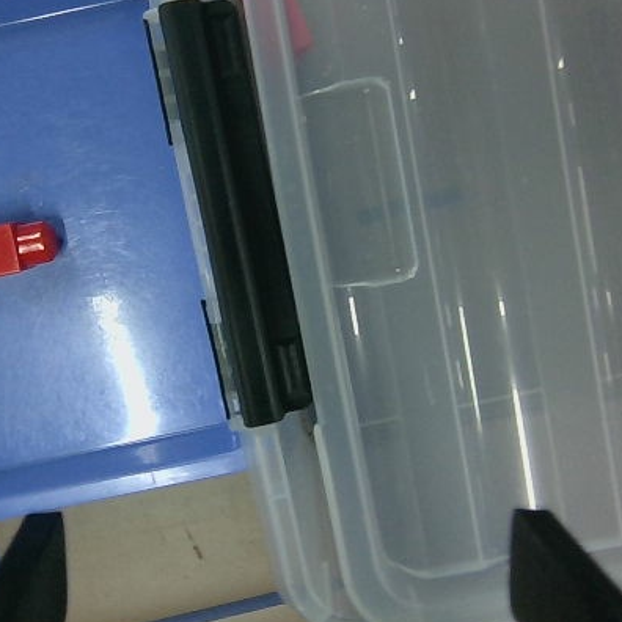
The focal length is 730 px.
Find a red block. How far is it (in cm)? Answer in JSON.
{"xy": [8, 247], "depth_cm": 44.3}
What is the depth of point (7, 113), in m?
0.467
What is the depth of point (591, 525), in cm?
30.1
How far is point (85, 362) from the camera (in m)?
0.479
